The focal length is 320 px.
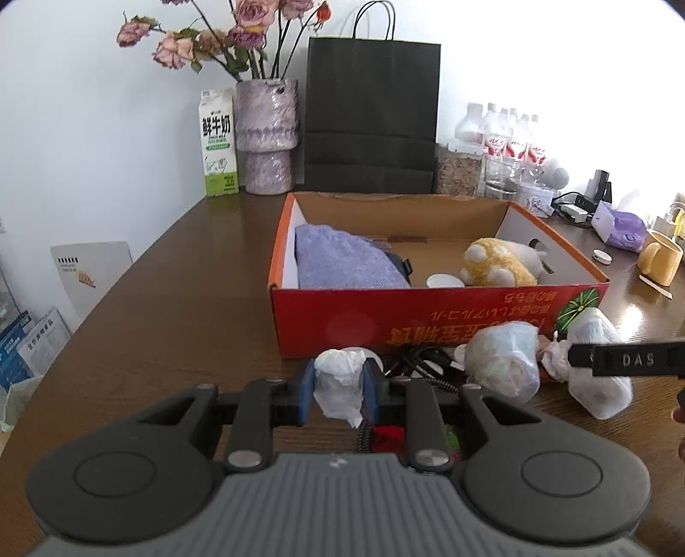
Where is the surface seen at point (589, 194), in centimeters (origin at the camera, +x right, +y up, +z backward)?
(72.5, 26.5, -68.6)

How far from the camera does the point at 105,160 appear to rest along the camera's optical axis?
26.63 inches

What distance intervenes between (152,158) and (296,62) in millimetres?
440

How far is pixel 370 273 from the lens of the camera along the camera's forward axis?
0.962 feet

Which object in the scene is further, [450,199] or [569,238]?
[569,238]

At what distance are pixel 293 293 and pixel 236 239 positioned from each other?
11.05 inches

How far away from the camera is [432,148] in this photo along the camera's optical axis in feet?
1.85

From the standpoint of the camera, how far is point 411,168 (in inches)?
23.21

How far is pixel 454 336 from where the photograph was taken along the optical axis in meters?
0.25

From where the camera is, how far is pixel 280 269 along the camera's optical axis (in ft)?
0.80

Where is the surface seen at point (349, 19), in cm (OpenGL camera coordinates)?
(2.2, 57.4, -50.9)

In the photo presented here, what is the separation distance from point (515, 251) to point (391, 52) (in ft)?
1.43

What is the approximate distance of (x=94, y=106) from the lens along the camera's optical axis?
1.918 feet

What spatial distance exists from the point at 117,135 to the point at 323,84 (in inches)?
23.02

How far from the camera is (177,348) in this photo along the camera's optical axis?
26.6 cm

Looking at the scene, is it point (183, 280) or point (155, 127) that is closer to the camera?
point (183, 280)

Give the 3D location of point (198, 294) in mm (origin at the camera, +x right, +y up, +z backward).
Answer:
(-158, -9, -338)

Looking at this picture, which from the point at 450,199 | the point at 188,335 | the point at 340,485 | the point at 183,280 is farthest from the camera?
the point at 450,199

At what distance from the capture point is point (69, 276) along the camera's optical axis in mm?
884

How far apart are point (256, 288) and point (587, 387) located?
13.37 inches

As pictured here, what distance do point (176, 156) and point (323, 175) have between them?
403 mm

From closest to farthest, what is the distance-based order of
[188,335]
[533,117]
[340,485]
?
[340,485] < [188,335] < [533,117]

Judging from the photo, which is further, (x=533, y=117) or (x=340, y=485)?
(x=533, y=117)
